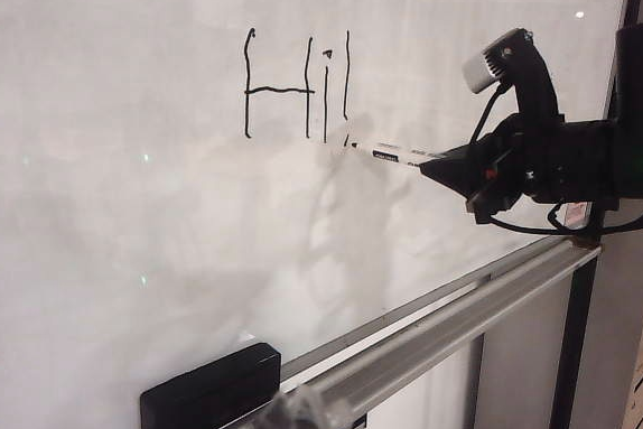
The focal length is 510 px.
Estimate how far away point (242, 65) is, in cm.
39.7
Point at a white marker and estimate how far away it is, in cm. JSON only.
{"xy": [404, 155], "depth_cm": 47.9}
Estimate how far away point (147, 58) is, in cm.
34.3
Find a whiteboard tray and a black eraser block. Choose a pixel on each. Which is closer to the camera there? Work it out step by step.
Whiteboard tray: pixel (473, 314), depth ≈ 72.4 cm
Black eraser block: pixel (211, 395), depth ≈ 42.6 cm
Comparison: 42.6 < 72.4
Closer to the camera: black eraser block
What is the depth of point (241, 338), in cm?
47.0
